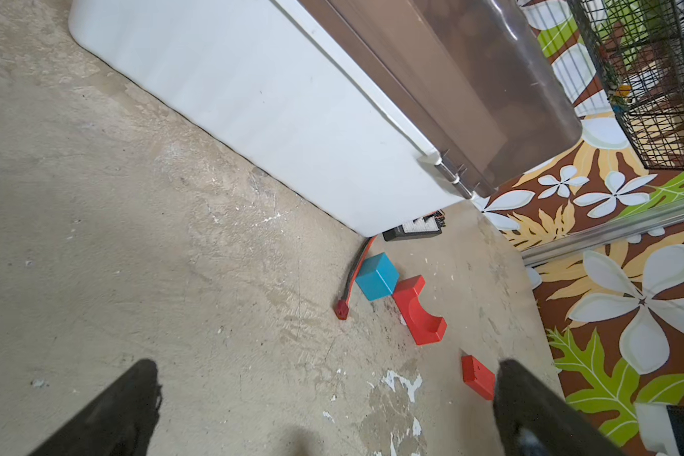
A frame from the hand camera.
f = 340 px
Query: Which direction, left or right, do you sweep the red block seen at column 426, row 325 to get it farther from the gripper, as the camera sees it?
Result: Right.
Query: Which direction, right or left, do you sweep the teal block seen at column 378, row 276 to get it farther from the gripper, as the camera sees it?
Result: Right.
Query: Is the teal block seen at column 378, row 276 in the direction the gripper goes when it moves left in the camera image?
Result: No.
